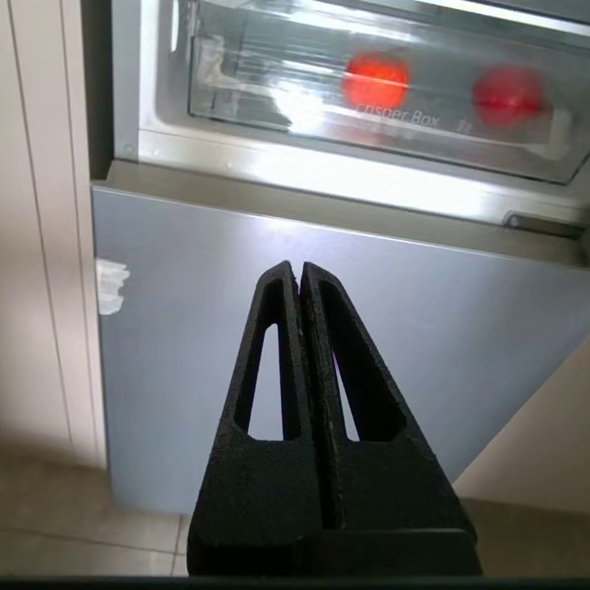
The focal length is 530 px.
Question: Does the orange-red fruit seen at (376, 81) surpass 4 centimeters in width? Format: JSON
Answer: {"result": true}

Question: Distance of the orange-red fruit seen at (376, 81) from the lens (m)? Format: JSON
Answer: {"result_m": 0.570}

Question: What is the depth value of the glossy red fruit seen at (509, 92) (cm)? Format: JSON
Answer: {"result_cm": 56.7}

